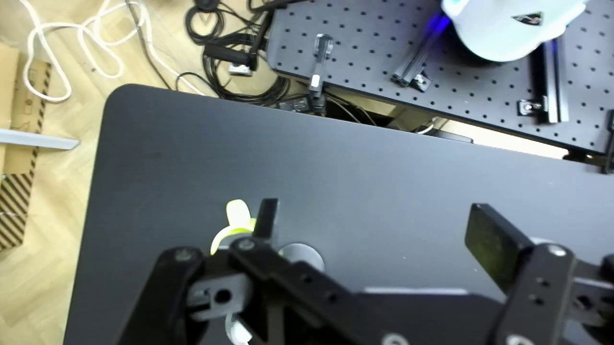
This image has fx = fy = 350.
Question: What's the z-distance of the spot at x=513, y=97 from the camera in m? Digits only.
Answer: 0.590

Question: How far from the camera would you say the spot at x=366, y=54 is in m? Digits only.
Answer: 0.602

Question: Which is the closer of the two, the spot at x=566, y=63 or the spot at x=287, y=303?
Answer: spot at x=287, y=303

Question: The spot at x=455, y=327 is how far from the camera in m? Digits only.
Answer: 0.084

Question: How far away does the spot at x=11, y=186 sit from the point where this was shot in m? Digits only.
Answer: 1.360

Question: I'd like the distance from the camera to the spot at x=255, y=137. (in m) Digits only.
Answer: 0.614

